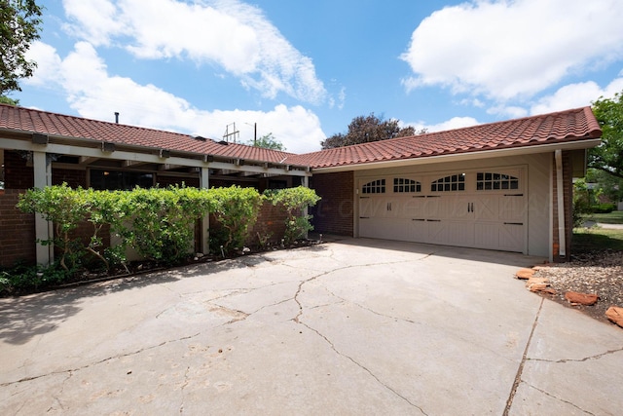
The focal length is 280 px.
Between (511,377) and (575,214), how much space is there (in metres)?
12.1

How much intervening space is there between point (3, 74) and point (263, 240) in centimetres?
730

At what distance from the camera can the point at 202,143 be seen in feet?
34.8

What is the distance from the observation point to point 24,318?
3500 mm

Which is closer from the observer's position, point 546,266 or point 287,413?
point 287,413

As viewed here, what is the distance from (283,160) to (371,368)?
10418 mm

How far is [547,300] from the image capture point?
4152 millimetres

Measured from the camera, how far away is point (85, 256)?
5531mm

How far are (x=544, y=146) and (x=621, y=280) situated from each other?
2.85 m

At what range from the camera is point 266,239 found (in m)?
8.54

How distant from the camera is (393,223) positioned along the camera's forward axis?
33.4 feet

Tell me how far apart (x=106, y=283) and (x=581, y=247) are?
1215 cm

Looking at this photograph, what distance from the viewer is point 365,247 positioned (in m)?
8.68

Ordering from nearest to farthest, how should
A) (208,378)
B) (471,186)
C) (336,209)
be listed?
(208,378) → (471,186) → (336,209)

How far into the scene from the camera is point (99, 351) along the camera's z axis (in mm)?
2717

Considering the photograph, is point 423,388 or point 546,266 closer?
point 423,388

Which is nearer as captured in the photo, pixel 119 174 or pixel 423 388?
pixel 423 388

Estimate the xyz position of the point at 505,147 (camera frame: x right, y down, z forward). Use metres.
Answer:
(4.44, -1.38, 6.32)

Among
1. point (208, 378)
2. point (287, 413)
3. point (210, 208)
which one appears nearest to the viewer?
point (287, 413)

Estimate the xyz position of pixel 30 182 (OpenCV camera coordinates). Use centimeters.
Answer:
(-798, -72, 785)

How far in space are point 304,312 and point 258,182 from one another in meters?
10.2

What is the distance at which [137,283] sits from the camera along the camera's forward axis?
5.02m

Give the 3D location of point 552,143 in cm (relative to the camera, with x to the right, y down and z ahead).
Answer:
(499, -133, 572)
